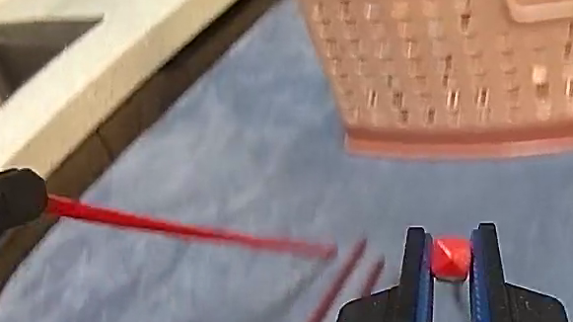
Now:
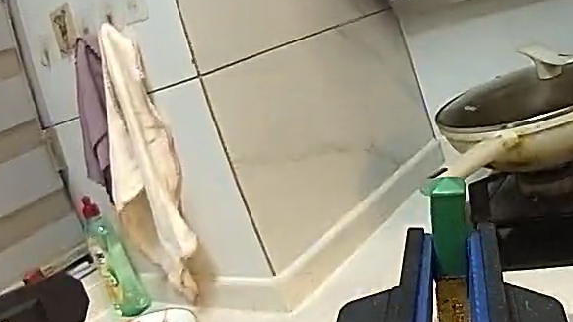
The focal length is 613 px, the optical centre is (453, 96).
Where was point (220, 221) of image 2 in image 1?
out of view
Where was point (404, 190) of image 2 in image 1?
out of view
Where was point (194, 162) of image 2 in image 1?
out of view
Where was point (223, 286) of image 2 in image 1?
out of view
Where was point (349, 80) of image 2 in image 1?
out of view
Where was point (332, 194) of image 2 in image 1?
out of view
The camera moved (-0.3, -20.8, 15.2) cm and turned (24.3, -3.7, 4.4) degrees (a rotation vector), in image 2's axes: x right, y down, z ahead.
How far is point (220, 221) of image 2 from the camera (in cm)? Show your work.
Same point in image 1: out of view, so can't triangulate
Depth ≈ 83.4 cm
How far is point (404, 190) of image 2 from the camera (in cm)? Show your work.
Same point in image 1: out of view, so can't triangulate
Depth ≈ 116.8 cm
